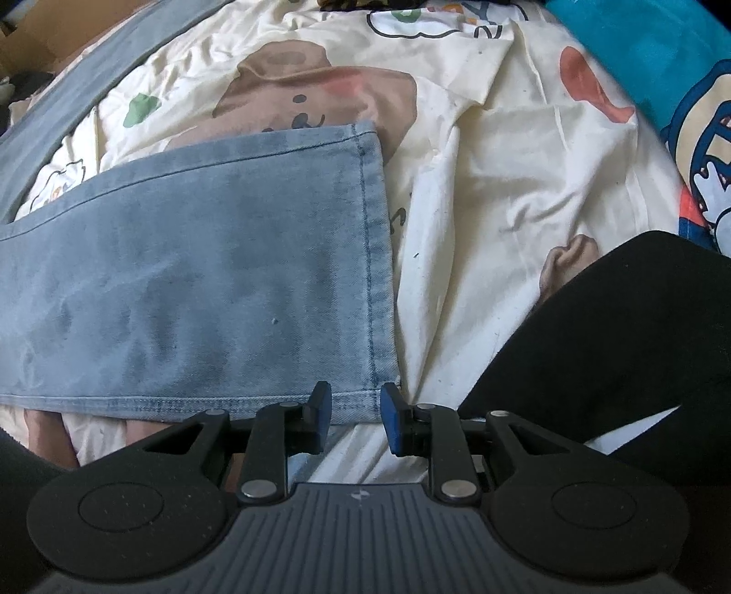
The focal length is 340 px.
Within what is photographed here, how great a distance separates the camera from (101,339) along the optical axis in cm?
23.1

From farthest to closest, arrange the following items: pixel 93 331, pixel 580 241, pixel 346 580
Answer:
pixel 93 331
pixel 580 241
pixel 346 580

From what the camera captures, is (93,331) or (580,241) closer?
(580,241)

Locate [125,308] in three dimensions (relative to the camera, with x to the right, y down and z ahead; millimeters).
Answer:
(-196, 2, 231)

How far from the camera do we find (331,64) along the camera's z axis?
23.8 cm

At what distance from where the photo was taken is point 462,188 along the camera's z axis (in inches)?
8.22

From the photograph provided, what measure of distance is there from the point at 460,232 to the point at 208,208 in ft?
0.609

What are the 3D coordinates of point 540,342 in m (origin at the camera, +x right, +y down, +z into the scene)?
(0.086, 0.018, 0.146)

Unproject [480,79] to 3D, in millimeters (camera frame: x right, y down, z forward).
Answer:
(96, -181, 214)

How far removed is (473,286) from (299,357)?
12.1 centimetres

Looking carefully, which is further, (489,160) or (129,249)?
(129,249)

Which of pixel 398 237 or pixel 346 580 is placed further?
pixel 398 237

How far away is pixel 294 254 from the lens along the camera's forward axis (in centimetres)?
22.6

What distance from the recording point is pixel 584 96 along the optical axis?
20.8 cm

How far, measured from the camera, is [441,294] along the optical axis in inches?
7.97

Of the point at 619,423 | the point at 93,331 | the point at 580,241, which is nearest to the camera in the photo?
the point at 619,423

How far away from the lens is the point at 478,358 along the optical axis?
19.9 centimetres

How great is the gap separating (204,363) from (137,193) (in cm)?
16.6

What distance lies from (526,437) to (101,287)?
0.328 metres

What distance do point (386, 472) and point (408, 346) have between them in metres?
0.082

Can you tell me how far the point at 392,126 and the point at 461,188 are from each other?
0.074 m

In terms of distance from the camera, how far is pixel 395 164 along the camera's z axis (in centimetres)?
22.8

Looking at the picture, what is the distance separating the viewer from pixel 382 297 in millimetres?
212
